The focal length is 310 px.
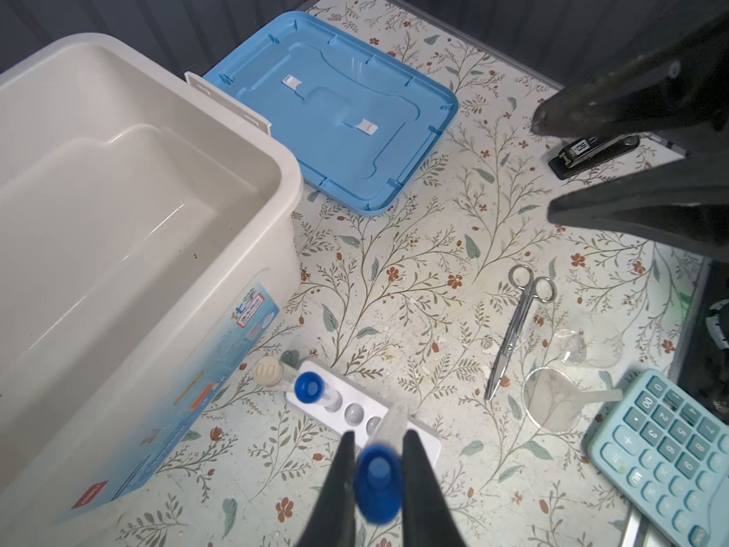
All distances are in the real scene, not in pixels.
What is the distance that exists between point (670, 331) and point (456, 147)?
1.113ft

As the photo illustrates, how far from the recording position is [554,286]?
1.190 ft

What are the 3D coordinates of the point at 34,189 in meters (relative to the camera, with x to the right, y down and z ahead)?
(-0.280, -0.067, 0.274)

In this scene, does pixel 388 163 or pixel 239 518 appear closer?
pixel 239 518

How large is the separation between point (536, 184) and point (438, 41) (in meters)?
0.30

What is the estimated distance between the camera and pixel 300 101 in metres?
0.46

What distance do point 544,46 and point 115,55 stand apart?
61.6 cm

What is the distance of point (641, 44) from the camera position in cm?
10.3

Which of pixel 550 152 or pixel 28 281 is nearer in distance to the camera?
pixel 28 281

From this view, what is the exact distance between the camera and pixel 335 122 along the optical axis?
44.4 centimetres

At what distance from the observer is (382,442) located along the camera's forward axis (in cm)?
9.2

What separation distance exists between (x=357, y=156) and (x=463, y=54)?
273mm

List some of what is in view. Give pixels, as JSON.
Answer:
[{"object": "glass funnel", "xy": [551, 400]}, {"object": "black stapler", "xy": [593, 154]}]

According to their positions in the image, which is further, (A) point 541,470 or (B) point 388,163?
(B) point 388,163

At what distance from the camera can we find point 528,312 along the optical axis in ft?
1.15

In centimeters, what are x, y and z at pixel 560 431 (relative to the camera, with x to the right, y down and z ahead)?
(20.3, 15.3, 30.8)

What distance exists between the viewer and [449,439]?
1.003 ft

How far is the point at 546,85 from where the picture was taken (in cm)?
48.6
